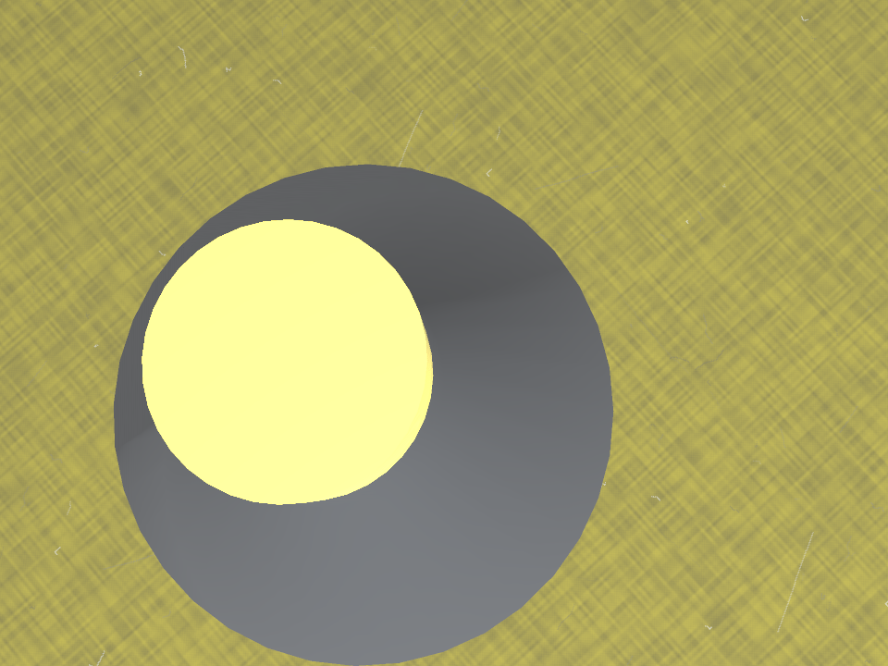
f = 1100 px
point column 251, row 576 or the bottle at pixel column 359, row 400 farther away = point column 251, row 576
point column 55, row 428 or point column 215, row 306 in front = point column 215, row 306
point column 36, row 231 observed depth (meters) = 0.439
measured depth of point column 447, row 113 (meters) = 0.440
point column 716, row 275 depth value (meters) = 0.428
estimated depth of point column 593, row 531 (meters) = 0.417
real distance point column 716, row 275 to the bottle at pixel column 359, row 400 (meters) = 0.336
